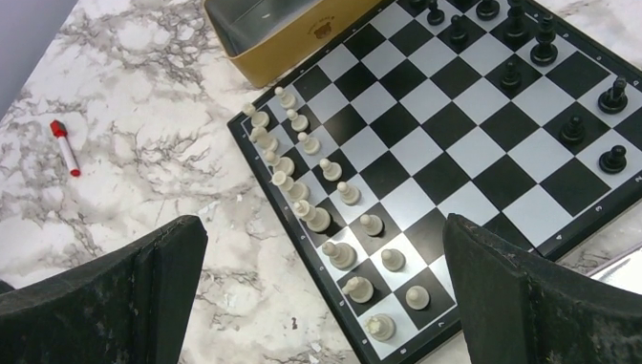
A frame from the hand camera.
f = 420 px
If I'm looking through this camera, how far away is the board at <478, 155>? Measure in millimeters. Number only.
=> 308
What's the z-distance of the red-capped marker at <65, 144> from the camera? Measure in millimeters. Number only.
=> 538
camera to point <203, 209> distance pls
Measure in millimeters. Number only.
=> 417
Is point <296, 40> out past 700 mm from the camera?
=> No.
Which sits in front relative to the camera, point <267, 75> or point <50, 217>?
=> point <267, 75>
